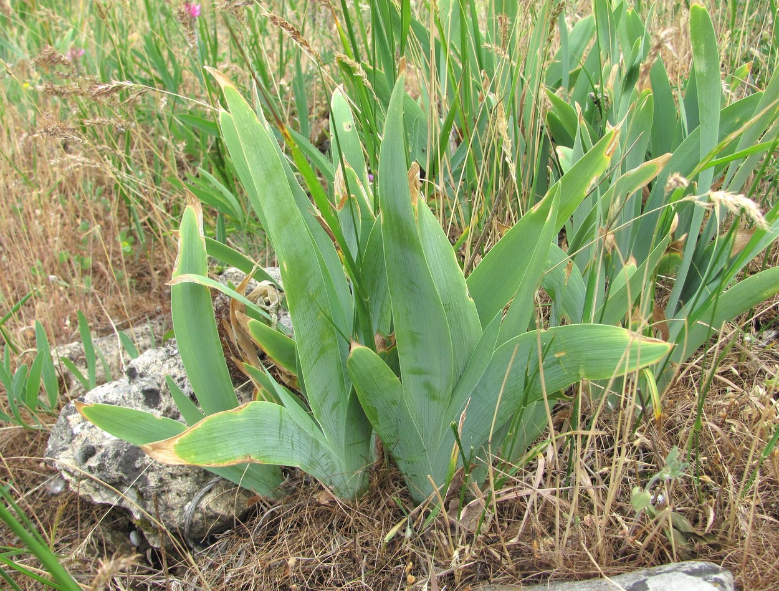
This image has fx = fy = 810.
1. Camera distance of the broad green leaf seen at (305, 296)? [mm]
That's 468 millimeters.
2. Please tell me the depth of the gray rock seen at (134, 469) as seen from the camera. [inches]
Estimated at 22.7 inches.
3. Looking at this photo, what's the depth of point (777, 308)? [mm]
Approximately 617 millimeters.
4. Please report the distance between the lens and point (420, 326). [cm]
It's roughly 45.4 centimeters from the lens.
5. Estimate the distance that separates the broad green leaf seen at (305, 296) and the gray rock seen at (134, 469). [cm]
roughly 21.0 centimeters
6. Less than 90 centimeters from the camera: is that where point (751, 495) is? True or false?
true
